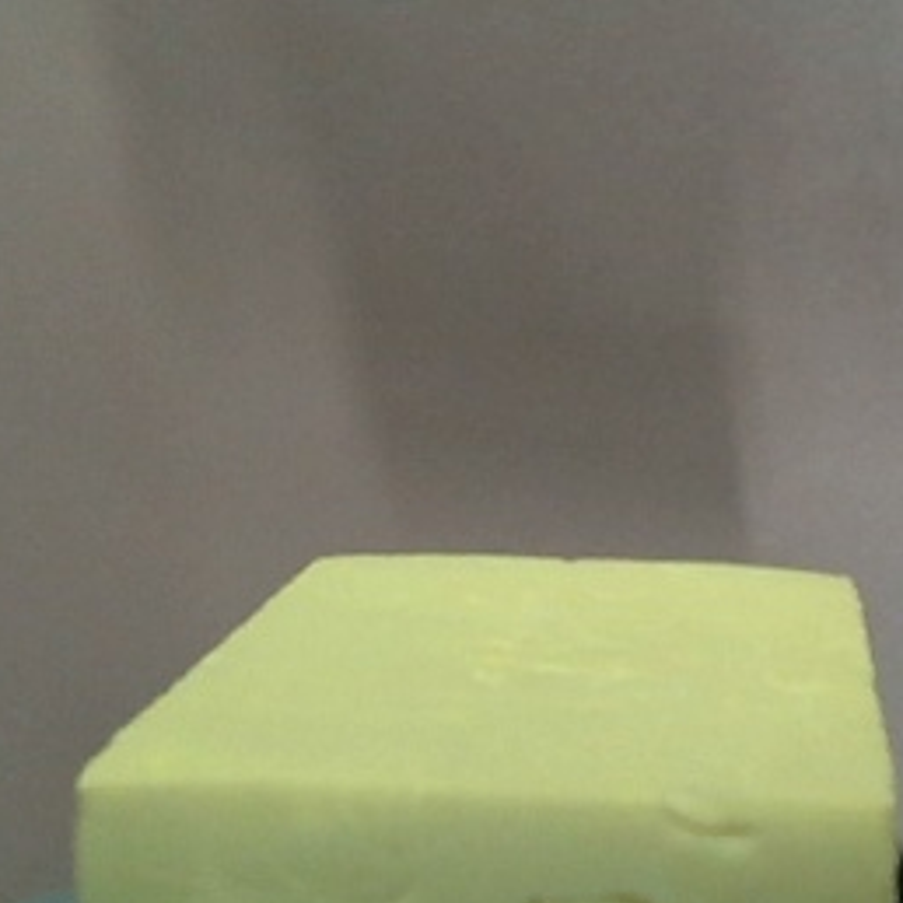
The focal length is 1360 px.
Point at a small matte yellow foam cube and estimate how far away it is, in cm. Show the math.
Position in the image: (498, 859)
Opposite edges: (78, 864), (894, 864)
Size in the image = 894 - 78 = 816 px
Real size ≈ 6.1 cm
Distance from the camera = focal length * real size / size in the image = 1360 * 6.1 / 816 = 10.2 cm
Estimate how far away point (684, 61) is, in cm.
23.0
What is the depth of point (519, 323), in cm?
24.3
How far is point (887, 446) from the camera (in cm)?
23.1
